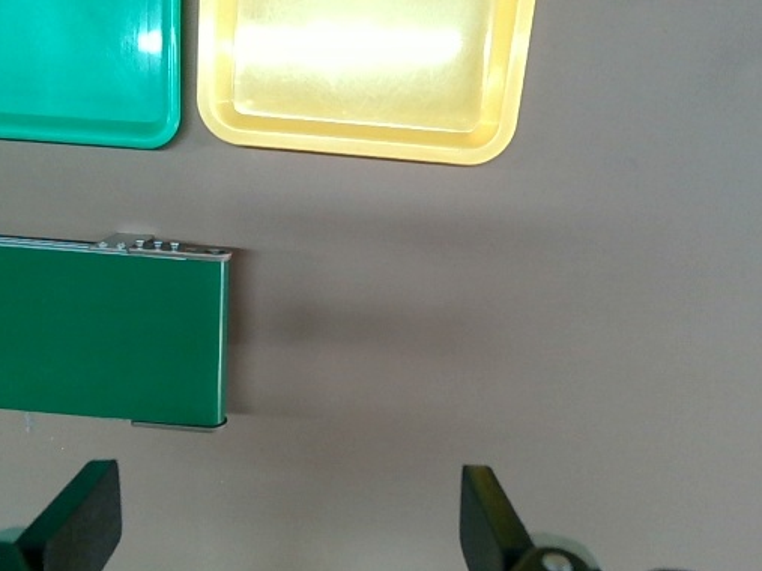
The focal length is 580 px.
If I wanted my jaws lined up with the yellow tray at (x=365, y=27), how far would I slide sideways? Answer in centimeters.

right by 4.1

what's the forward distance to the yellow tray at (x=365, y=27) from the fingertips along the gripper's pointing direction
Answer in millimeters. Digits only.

354

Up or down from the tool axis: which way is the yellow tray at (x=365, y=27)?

up

